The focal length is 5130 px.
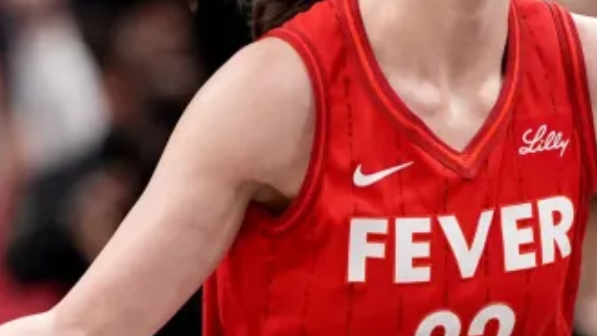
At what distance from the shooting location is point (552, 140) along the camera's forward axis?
837 centimetres

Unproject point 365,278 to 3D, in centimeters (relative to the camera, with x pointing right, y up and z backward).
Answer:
(11, -17, -811)

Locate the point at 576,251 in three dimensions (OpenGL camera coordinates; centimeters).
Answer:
(46, -14, -849)

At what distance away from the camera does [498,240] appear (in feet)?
26.9

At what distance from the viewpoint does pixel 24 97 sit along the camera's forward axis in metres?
16.2

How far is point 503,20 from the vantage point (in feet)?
27.7

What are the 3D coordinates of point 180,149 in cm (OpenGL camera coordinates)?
(-19, 3, -807)

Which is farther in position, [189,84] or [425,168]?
[189,84]

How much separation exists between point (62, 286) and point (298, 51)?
5064mm

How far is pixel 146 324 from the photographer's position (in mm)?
8132

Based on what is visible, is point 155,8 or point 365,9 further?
point 155,8

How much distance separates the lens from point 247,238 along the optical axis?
830 cm

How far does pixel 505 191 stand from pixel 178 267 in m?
0.57

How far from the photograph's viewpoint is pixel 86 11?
15566 millimetres

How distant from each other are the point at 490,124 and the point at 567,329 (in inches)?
18.5

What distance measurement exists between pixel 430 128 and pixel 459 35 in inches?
7.2

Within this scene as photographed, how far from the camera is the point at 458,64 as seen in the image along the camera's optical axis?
8377 mm

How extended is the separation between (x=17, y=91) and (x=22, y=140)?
22.5 inches

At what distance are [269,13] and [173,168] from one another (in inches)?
42.4

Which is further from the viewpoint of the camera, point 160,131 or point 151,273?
point 160,131

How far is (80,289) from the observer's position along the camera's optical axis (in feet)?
26.6
